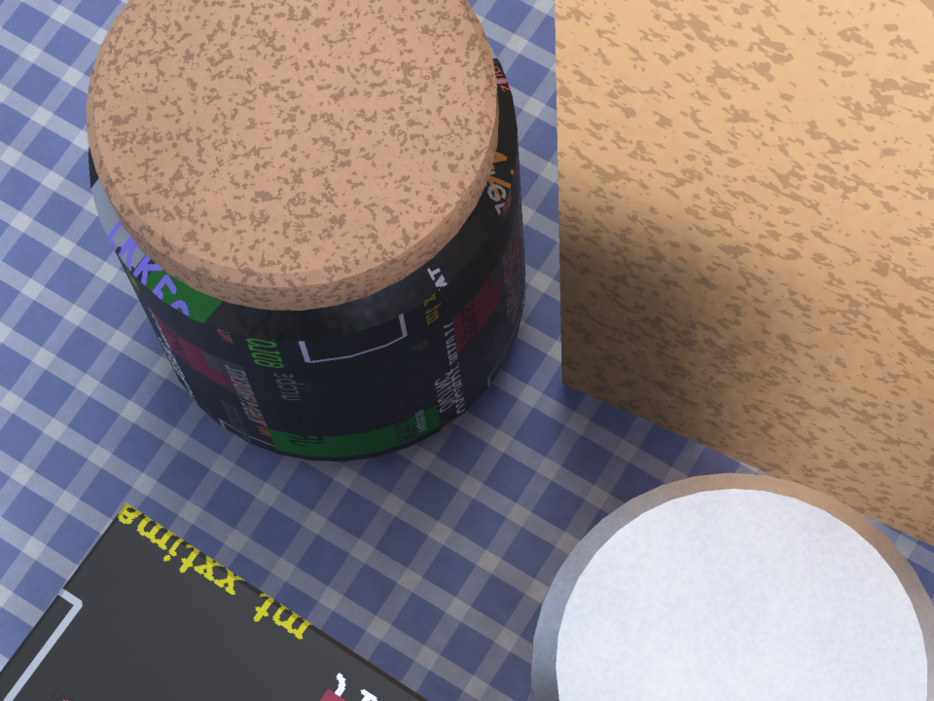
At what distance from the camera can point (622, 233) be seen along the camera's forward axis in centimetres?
39.3

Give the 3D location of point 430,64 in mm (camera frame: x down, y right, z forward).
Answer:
(-54, -7, 403)

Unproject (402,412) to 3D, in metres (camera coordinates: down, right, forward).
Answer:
(0.013, -0.014, 0.452)

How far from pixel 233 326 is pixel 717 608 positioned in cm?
11.7

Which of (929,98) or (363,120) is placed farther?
(363,120)

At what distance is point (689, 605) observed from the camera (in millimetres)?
338

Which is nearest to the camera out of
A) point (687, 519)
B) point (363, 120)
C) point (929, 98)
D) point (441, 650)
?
point (929, 98)

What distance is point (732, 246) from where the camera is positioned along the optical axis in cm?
37.7

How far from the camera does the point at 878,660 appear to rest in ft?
1.094

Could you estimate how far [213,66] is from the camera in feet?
1.329

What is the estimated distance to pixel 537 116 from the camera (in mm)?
508

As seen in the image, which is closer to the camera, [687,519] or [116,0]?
[687,519]

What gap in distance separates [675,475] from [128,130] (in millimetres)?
149

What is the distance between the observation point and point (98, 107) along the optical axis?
403mm

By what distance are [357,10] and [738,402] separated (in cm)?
11.4

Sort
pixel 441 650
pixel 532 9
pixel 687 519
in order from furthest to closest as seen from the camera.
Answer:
1. pixel 532 9
2. pixel 441 650
3. pixel 687 519

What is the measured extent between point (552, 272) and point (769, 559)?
16.4 cm

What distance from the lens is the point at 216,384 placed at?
44.4 cm

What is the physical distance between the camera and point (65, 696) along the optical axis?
300 mm

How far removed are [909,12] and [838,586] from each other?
98 millimetres

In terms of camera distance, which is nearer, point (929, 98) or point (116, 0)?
point (929, 98)

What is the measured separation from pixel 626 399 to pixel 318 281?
0.350 ft

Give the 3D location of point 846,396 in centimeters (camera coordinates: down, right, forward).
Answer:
(0.9, 7.4, 41.3)
